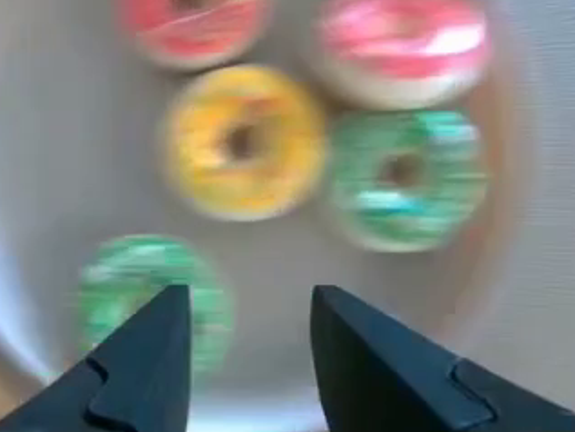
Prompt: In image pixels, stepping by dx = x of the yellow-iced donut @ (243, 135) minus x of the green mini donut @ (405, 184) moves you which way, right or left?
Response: left

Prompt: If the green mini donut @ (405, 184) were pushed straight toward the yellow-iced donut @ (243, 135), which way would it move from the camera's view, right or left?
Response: left

